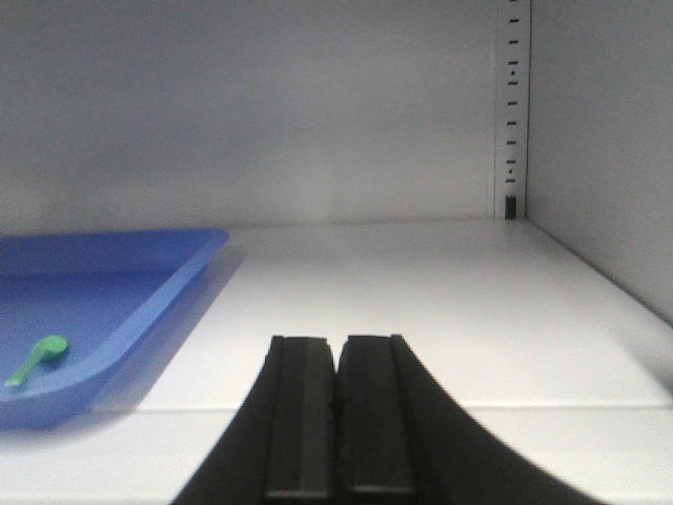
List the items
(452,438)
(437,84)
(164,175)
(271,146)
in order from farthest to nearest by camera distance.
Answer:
(164,175) → (271,146) → (437,84) → (452,438)

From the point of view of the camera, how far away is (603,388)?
29.2 centimetres

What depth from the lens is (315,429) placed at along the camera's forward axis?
0.084 m

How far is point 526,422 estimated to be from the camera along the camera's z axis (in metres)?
0.270

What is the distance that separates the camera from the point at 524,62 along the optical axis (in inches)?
20.54

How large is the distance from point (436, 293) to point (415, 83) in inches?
10.39

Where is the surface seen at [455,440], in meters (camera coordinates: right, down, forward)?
(0.017, 0.029, 0.075)

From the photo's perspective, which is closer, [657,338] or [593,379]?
[593,379]

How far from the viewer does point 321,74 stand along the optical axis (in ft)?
1.873

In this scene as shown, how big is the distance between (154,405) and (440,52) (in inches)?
16.69

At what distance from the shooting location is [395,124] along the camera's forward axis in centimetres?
57.9

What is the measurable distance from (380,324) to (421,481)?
0.294m

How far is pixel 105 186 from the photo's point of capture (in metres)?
0.641

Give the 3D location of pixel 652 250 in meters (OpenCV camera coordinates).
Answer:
(0.238, 0.012, 0.394)

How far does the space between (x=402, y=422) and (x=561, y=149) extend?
0.459m

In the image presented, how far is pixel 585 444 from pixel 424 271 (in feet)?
0.690

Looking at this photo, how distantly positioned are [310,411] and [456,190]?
534 mm

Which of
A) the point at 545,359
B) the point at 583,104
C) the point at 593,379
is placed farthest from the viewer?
the point at 583,104

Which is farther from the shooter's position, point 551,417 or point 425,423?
point 551,417

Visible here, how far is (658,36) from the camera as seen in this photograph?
354 millimetres

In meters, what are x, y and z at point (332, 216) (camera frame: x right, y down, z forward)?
(-0.004, -0.022, 0.621)

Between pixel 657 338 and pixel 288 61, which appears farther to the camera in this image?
pixel 288 61

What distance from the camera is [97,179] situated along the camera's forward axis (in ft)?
2.081
